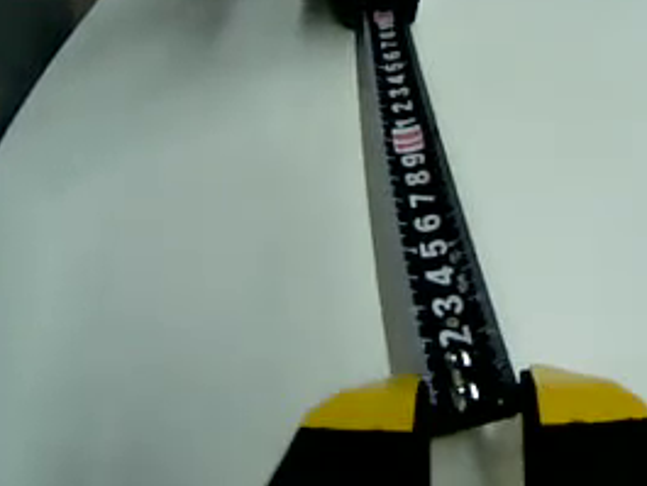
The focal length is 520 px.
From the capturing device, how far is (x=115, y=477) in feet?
0.447

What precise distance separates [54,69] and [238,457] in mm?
266

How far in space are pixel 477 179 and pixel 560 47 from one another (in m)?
0.110

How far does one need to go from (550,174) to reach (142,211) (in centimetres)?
16.1

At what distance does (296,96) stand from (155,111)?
0.072 meters

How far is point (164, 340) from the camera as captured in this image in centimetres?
16.3

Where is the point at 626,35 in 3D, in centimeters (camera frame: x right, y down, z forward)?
(16.5, -11.5, 23.4)

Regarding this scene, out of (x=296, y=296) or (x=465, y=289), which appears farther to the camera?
(x=296, y=296)

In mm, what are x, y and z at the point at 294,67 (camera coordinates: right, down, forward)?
(-17, -85, 246)

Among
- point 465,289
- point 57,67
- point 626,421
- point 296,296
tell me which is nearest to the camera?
point 626,421

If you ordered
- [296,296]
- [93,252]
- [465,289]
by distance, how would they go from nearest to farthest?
[465,289], [296,296], [93,252]

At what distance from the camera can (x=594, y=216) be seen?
0.164m

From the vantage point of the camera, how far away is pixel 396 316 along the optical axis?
147mm

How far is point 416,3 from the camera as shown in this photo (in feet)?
0.804

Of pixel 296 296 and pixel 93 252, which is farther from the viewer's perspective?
pixel 93 252

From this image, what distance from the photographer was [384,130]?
0.619 feet

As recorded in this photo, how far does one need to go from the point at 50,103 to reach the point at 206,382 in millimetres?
202

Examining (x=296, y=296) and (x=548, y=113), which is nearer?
(x=296, y=296)

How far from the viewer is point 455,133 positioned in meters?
0.202

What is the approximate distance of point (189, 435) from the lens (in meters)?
0.142

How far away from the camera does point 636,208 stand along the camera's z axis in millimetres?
163

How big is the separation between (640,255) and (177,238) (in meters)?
0.165

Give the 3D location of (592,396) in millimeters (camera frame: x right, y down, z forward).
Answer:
(51, 33, 91)
